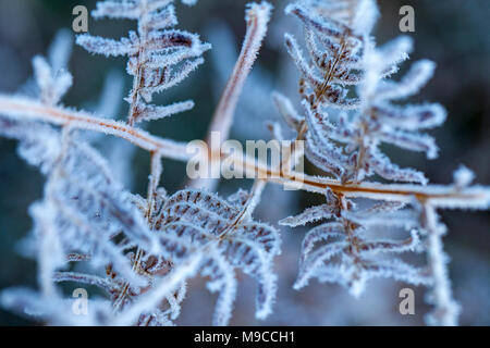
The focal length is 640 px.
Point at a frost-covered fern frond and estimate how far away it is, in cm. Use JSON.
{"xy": [354, 246], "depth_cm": 15.9}
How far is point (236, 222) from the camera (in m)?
0.164
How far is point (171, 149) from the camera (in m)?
0.159
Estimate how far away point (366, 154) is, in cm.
15.5
